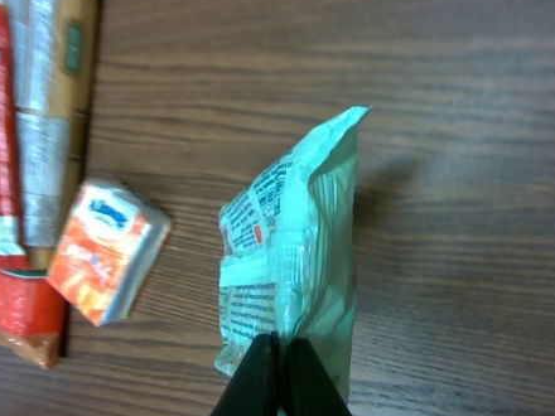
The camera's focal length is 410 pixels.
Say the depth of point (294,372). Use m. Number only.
0.074
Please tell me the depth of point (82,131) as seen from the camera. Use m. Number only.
0.267
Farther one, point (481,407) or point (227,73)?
point (227,73)
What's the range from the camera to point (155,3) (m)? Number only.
0.247
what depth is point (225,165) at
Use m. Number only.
0.232
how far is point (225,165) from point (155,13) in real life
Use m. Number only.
0.105
